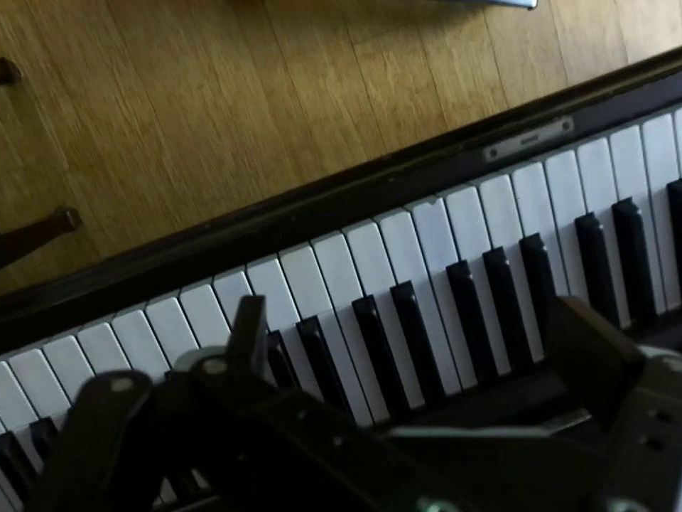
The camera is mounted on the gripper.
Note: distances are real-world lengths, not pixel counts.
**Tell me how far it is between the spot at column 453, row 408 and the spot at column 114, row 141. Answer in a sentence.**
Taking depth into account, the spot at column 453, row 408 and the spot at column 114, row 141 are 870 mm apart.

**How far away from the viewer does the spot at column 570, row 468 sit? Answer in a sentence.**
Measured from the camera, the spot at column 570, row 468 is 91 mm away.

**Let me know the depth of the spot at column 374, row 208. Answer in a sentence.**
The camera is separated from the spot at column 374, row 208 by 351 mm.

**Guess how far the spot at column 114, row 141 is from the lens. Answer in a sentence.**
Measured from the camera, the spot at column 114, row 141 is 986 mm away.

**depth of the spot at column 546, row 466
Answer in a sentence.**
Along the camera's viewing axis, the spot at column 546, row 466 is 91 mm out.

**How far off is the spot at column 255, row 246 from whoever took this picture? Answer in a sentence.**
The range from the camera to the spot at column 255, row 246 is 348 mm.

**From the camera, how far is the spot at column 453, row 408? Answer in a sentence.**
The distance from the camera to the spot at column 453, row 408 is 371 mm.

